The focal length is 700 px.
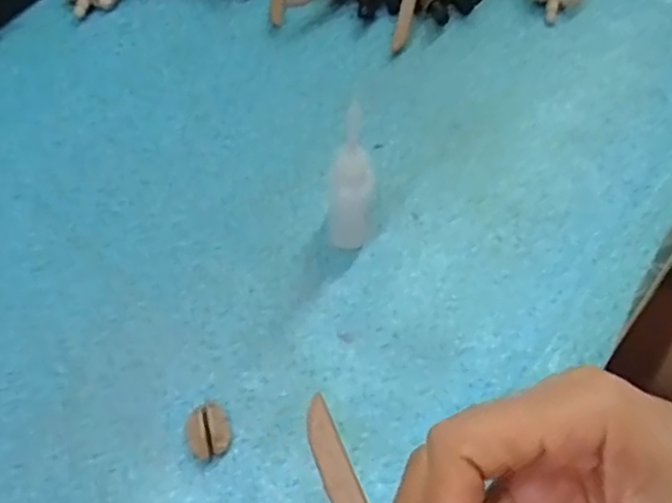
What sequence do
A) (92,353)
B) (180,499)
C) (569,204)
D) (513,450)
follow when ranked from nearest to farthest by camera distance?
1. (513,450)
2. (180,499)
3. (92,353)
4. (569,204)

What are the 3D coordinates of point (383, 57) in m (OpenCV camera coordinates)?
(0.030, -0.120, 0.430)

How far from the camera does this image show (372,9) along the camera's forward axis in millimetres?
446

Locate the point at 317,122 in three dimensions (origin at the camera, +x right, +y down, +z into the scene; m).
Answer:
(-0.011, -0.075, 0.408)

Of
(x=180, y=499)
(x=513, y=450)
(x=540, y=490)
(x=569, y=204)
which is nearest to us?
(x=513, y=450)

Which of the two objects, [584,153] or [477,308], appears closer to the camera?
[477,308]

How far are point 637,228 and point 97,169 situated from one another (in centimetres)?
30.0

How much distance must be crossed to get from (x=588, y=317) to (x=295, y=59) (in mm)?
229

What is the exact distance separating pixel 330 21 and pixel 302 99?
0.220 ft

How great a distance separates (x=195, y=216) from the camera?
0.378 m

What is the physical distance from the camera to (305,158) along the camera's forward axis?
1.307 feet

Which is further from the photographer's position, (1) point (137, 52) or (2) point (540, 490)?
(1) point (137, 52)

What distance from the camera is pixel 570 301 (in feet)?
1.177

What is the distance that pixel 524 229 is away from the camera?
37.7cm

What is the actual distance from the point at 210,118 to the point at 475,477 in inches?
11.49

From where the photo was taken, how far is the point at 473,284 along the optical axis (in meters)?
0.361

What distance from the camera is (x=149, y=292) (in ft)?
1.173

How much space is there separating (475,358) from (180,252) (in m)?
0.161

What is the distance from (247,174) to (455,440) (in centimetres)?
24.7

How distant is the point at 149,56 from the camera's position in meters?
0.430

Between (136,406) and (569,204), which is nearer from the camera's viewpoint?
(136,406)

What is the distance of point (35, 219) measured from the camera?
38.0 centimetres

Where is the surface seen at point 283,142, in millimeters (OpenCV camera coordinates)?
(-30, -63, 404)
